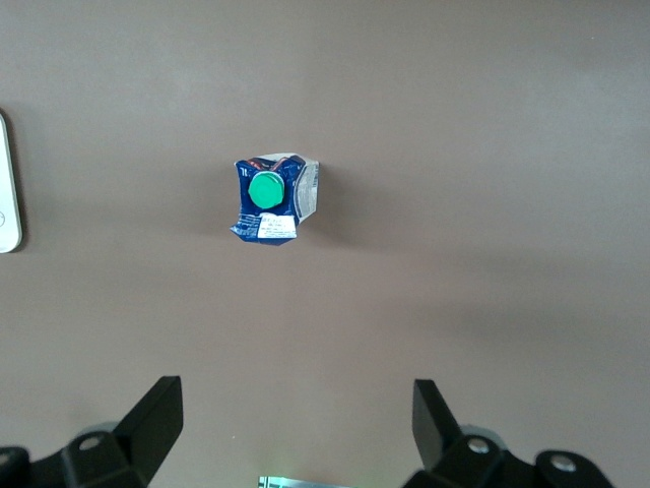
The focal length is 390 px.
Where along the depth axis is point column 256, row 263, counting from the camera in inches?
Answer:
23 inches
What's the camera's distance to point column 620, row 371 in inches?
Answer:
23 inches
What's the z-distance of point column 241, row 382 from the camera in inches?
Answer:
25 inches
Point column 149, row 385 is how far from the camera in inches?
Answer:
25 inches
What's the as-the-crow-flies distance from point column 256, row 263 to point column 384, row 317 in inches?
Answer:
8 inches
